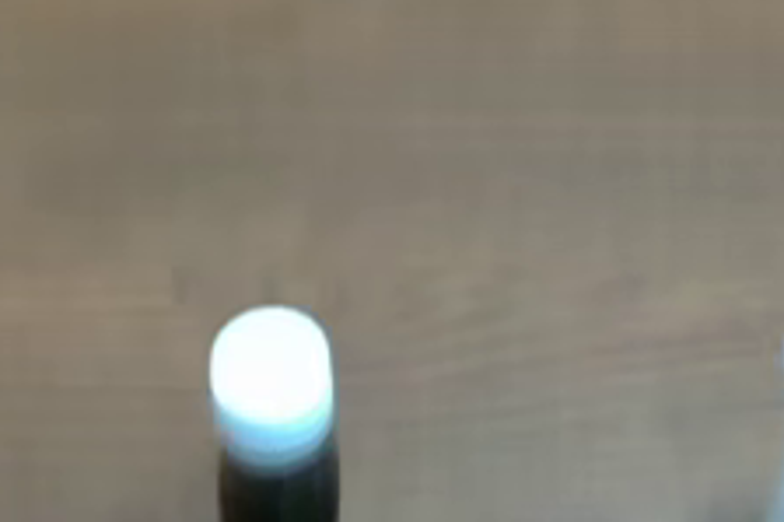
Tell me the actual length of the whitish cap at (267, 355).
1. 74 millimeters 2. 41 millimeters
2. 41 millimeters
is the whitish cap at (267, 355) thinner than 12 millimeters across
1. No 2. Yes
1. No
